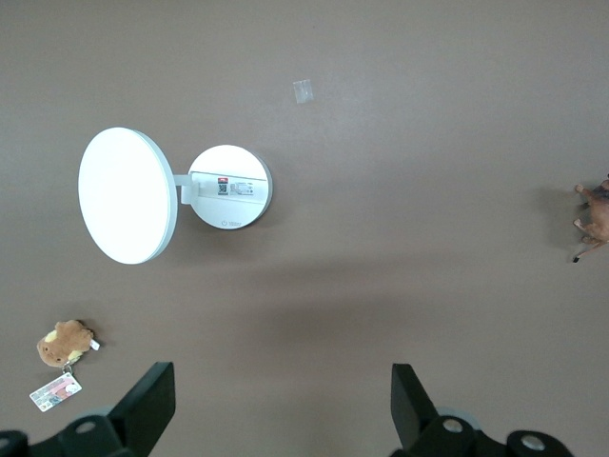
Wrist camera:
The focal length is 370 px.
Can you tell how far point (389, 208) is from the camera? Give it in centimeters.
53.9 cm
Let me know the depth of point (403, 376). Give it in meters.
0.136 m
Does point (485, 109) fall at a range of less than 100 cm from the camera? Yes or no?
Yes
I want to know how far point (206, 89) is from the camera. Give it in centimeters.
52.8 cm
